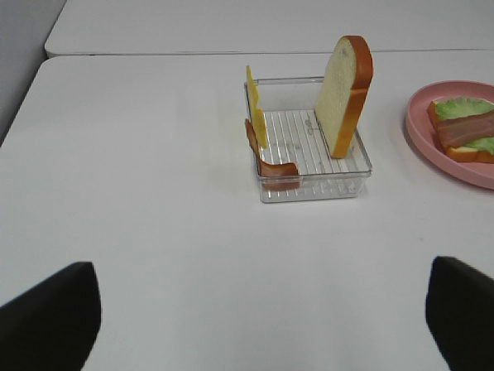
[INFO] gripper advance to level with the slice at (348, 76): 38.7 centimetres
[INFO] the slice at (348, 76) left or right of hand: right
